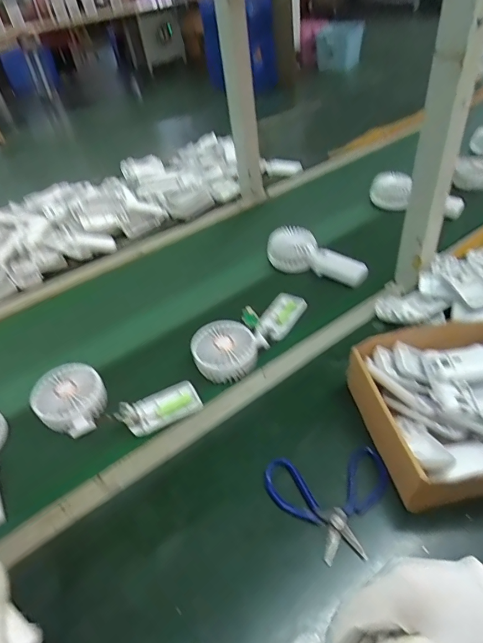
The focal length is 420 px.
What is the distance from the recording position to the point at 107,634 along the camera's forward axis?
38.7cm

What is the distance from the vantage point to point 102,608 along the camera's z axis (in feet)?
1.316

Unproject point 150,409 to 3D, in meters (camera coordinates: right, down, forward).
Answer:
(-0.121, 0.117, 0.560)

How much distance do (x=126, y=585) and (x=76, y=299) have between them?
0.441 meters

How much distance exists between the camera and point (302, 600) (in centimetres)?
39.2

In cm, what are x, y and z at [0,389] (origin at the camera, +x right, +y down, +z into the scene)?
(-37.1, 10.4, 64.9)

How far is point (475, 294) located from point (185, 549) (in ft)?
1.627

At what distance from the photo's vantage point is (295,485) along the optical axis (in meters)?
0.466

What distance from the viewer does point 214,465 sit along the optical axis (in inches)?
19.13

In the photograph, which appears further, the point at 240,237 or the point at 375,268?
the point at 375,268

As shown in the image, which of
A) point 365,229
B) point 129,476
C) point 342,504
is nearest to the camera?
point 342,504

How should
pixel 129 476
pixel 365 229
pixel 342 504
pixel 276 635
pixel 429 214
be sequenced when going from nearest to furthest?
pixel 276 635 < pixel 342 504 < pixel 129 476 < pixel 429 214 < pixel 365 229

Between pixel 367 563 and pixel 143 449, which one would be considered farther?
pixel 143 449

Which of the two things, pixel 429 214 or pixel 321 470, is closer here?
pixel 321 470

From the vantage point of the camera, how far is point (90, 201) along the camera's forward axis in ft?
2.926

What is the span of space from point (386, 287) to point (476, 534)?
1.278 ft

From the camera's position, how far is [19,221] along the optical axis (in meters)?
0.876

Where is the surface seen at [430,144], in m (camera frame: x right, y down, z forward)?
(0.238, -0.223, 0.530)

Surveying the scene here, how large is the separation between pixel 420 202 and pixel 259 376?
1.067ft

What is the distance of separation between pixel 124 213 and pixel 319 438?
0.630 m

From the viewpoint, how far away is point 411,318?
0.600 m

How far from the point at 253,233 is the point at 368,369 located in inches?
15.52

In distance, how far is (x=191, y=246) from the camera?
0.762 metres
